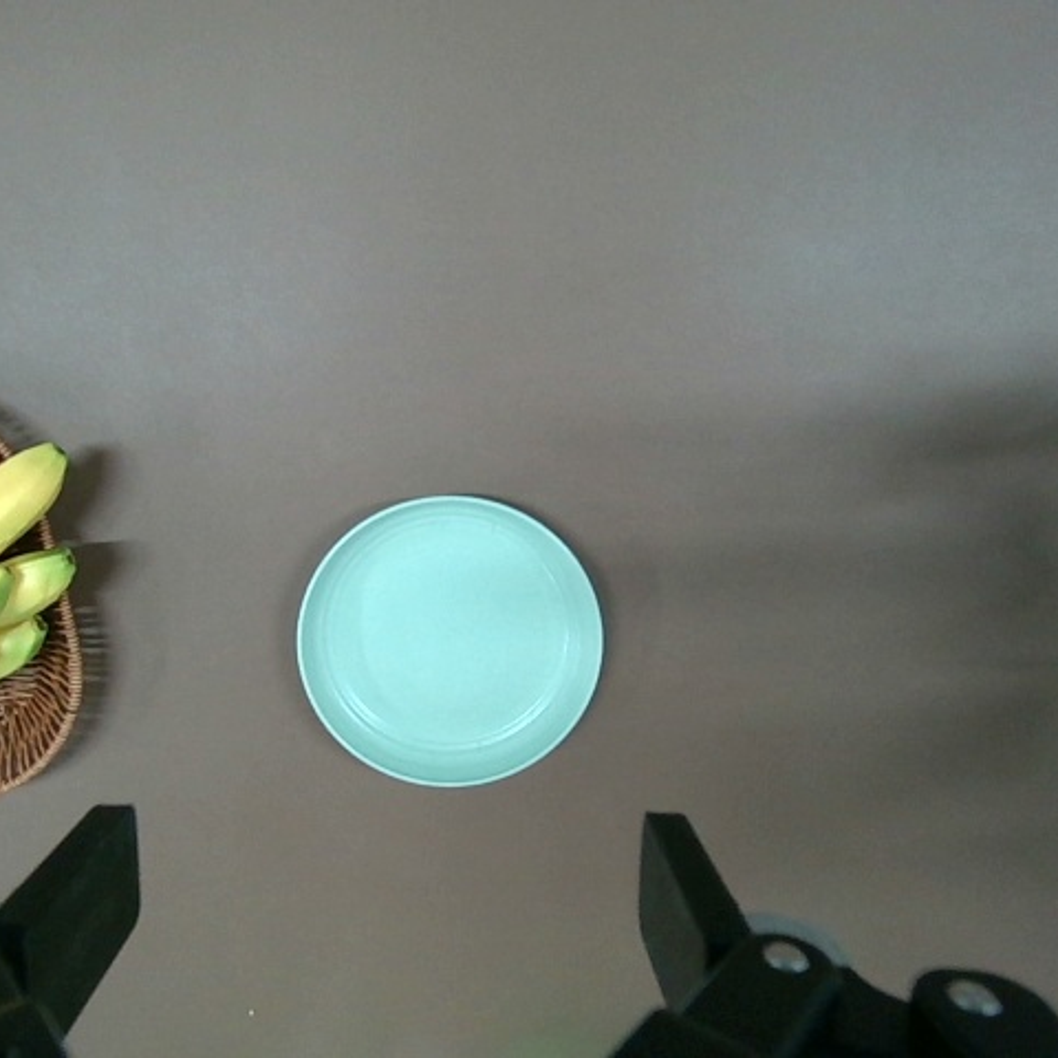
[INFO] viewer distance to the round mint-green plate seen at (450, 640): 58 cm.
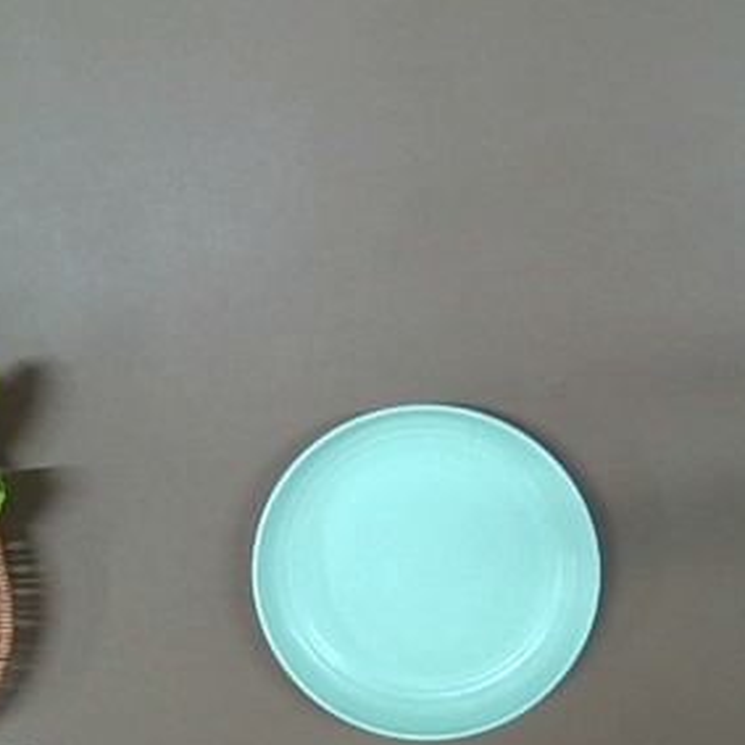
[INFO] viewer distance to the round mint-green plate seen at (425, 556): 60 cm.
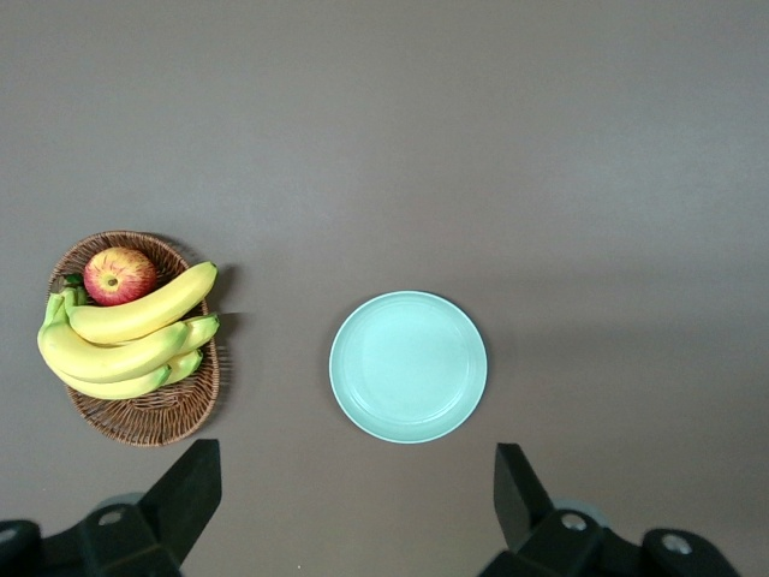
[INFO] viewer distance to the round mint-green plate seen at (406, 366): 61 cm.
